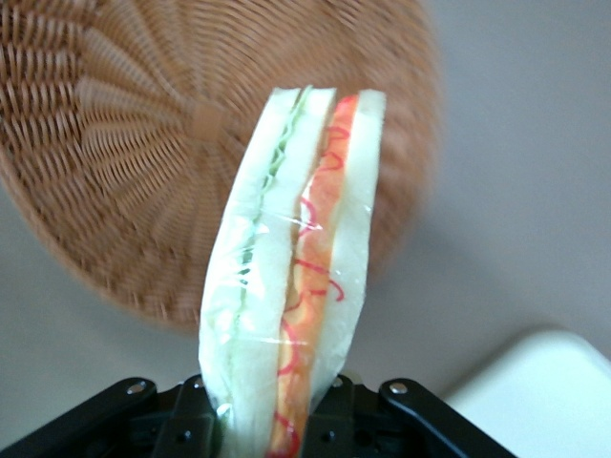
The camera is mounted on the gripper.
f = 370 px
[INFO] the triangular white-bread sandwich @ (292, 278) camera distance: 107 mm
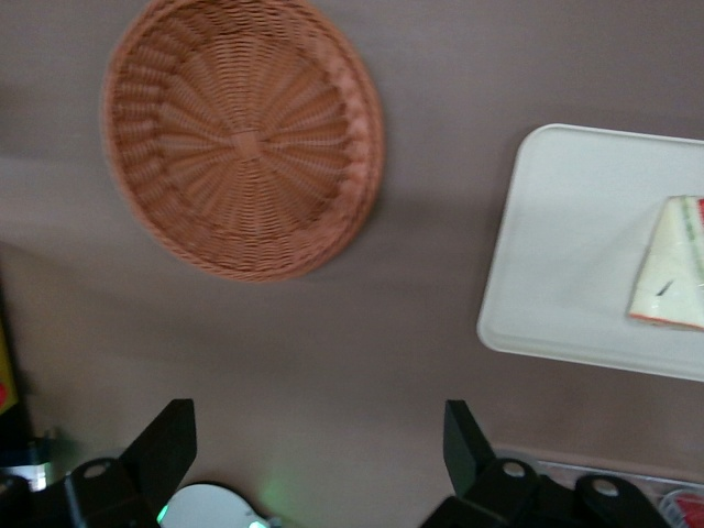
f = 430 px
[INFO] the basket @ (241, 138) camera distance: 467 mm
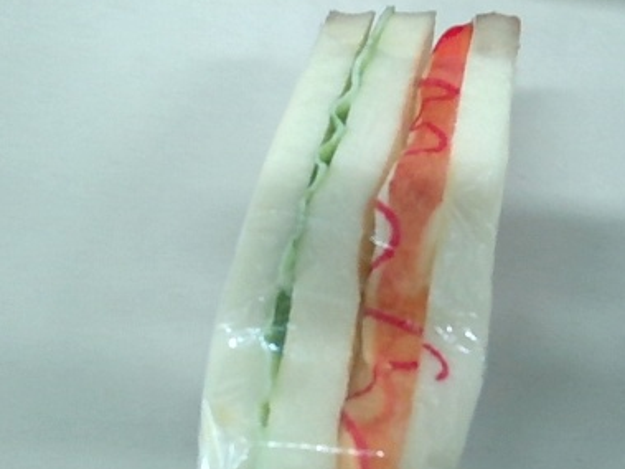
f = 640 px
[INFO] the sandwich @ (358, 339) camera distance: 105 mm
